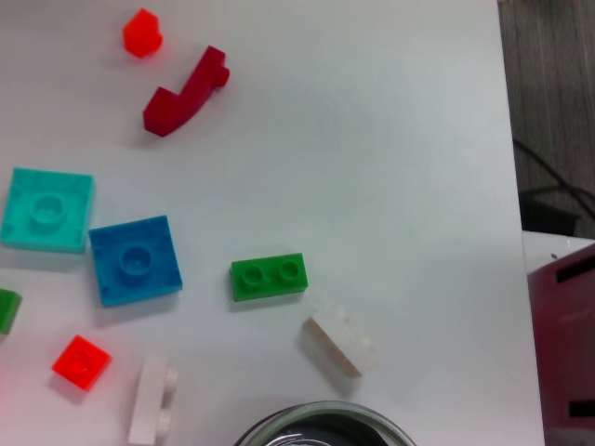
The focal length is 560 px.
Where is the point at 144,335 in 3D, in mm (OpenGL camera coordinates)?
(-60, -44, -231)

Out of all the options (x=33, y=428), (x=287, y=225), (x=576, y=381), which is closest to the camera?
(x=33, y=428)

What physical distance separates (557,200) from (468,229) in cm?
101.9

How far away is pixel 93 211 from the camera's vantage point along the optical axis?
9.63 inches

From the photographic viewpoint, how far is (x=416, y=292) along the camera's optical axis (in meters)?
0.257

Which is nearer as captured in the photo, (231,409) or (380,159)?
(231,409)

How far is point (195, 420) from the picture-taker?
0.735 ft

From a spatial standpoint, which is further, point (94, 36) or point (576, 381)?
point (576, 381)

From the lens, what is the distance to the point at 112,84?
0.267m

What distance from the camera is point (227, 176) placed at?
26.1 centimetres

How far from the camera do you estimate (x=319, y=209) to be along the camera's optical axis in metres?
0.263

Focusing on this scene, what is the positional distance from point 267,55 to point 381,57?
0.060m

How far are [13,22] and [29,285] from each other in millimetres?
129

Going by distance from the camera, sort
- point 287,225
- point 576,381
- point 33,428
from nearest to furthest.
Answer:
point 33,428
point 287,225
point 576,381

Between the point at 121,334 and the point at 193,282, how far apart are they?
0.035 meters

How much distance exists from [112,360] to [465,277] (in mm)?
158

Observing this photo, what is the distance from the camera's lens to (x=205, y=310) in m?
0.239

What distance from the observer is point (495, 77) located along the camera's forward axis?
1.002 feet

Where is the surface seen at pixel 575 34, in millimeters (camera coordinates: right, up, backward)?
(669, 454, -1349)

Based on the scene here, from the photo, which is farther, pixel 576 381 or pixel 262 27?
pixel 576 381

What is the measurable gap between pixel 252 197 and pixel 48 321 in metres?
0.099

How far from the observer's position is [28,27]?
27.0cm

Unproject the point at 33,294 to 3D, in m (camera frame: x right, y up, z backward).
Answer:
(-0.103, -0.027, -0.229)
